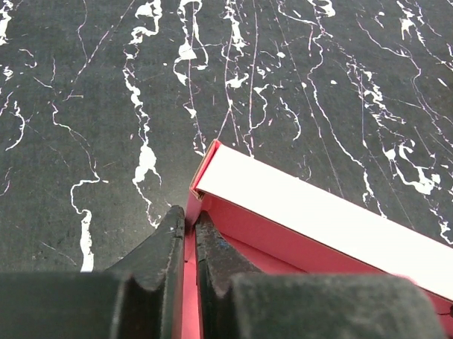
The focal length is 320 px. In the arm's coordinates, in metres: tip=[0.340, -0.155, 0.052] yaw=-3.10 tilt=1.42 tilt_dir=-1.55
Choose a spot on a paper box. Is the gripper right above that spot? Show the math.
Paper box: pixel (294, 227)
Where the gripper would land: (190, 217)
Gap right in the picture ≈ 0.030 m
Gap up in the picture ≈ -0.020 m
Picture right, in the arm's axes = (cos(yaw), sin(yaw)) = (cos(-3.10), sin(-3.10)) = (-0.999, -0.042)
Picture up, in the arm's axes = (-sin(yaw), cos(yaw)) = (0.042, -0.999)
Move = gap right × picture right + gap up × picture up = 0.030 × (-0.999, -0.042) + (-0.020) × (0.042, -0.999) = (-0.031, 0.019) m
New position = tip + move = (0.340, -0.155) + (-0.031, 0.019) = (0.309, -0.136) m
Distance to move = √((-0.031)² + 0.019²) = 0.036 m
Lined up (within 0.02 m)? 0.036 ≥ 0.02, so no
